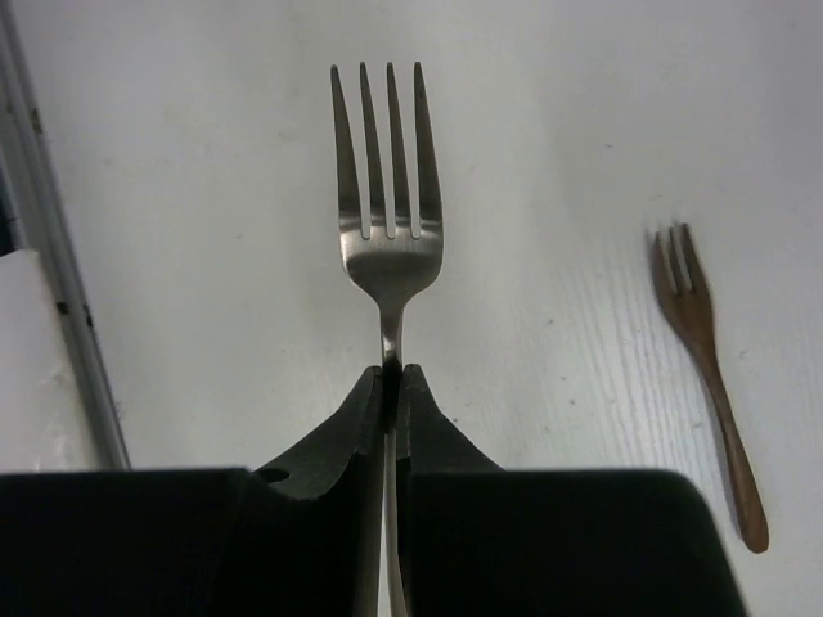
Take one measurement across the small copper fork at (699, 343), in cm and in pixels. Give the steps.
Physical size ≈ 16.8 cm
Edge pixels: (661, 227), (767, 547)
Size in the image = √((767 − 661)² + (547 − 227)²) = 337 px
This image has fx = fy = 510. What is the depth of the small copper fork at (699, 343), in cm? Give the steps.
Depth = focal length × physical size ÷ size in the image = 510 × 16.8 ÷ 337 = 25.4 cm
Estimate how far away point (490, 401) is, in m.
0.275
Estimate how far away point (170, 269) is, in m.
0.311
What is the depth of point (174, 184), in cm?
30.5
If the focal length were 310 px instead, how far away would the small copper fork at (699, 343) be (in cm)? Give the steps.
Depth = focal length × physical size ÷ size in the image = 310 × 16.8 ÷ 337 = 15.5 cm
